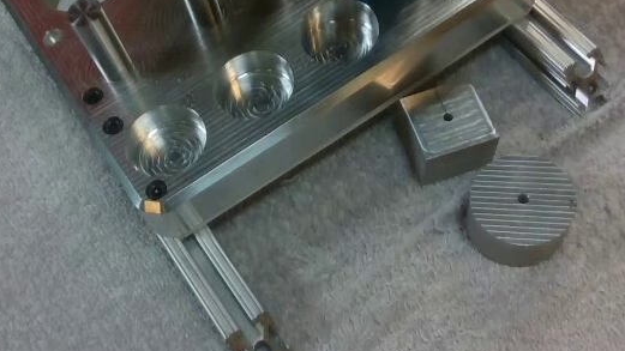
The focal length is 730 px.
**If someone viewed this photo upside down, would the round ribbed metal disc look higher than the small square metal block at x=445, y=126 to them?**
yes

**Which side of the frame should the arm head for if it wants to avoid the small square metal block at x=445, y=126: right or left?**
left

**If the frame stays fixed, which way must the picture move to put the round ribbed metal disc in the centre, right or left?**
left

